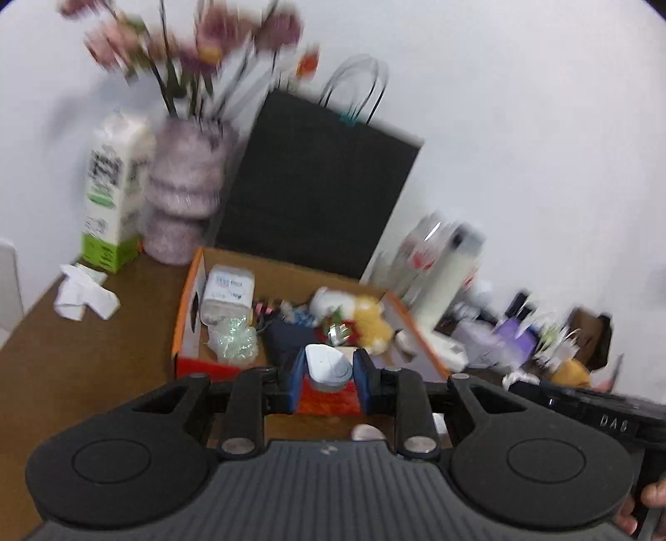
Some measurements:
From where this photo was taken, how far away is the white packet at pixel (x=227, y=291)?
14.7 in
If I'm looking through this camera, how far away is pixel (x=338, y=85)?
18.6 in
For this image, is the camera closer to the yellow plush toy at pixel (x=370, y=324) or not, when compared with the milk carton at pixel (x=109, y=196)?
No
whats closer to the camera the flower vase at pixel (x=184, y=196) or the orange cardboard box at pixel (x=185, y=316)
The orange cardboard box
